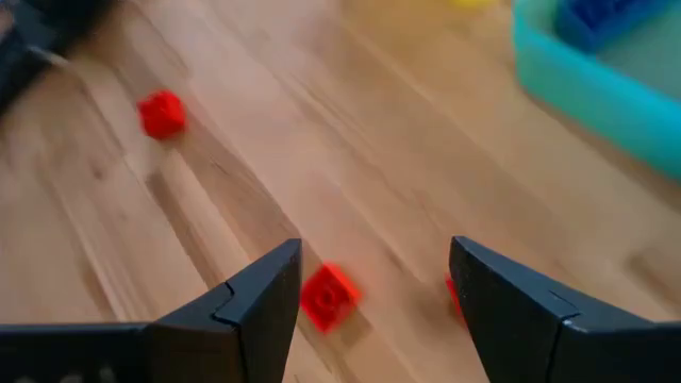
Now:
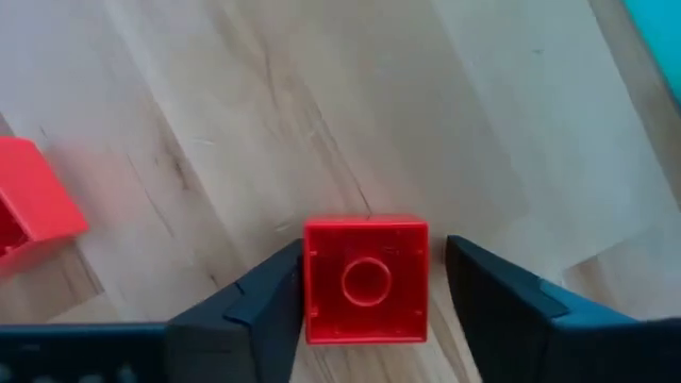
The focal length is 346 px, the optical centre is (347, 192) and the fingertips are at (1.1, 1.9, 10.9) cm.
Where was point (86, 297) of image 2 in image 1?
[367, 334]
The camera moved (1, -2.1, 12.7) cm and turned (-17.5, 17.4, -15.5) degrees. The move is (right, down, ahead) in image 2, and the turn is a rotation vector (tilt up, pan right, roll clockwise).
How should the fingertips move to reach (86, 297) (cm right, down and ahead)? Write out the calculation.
Same point in image 1: (367, 334)
Lens distortion: small
With the camera's turn undone = (367, 334) rotated by (17.5, -17.4, 15.5) degrees = (239, 211)
Parallax in x = 239 - 86 = 153 px
Pixels from centre = 239 - 347 = -108 px
Depth = (focal length * move right - pixels from centre * move ahead) / parallax = (346 * 1 - (-108) * 12.7) / 153 = (346 - (-1371.6)) / 153 = 1717.6 / 153 = 11.2 cm
Right of the camera ~ -8.6 cm
Down from the camera ~ 3.4 cm
From the fingertips = (right, down, depth) - fingertips = (-8.6, 3.4, 11.2) - (1.1, 1.9, 10.9) = (-9.7, 1.5, 0.3) cm
If I closed now, would that point be between the fingertips? no
